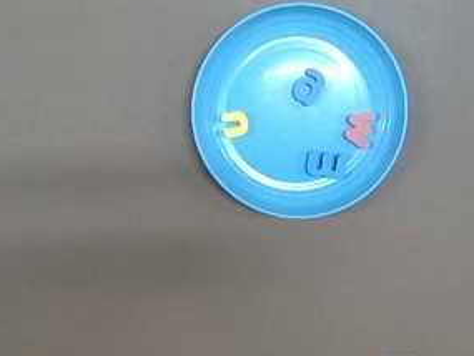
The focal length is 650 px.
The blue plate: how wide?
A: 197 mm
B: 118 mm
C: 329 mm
A
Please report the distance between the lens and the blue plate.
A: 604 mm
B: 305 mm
A
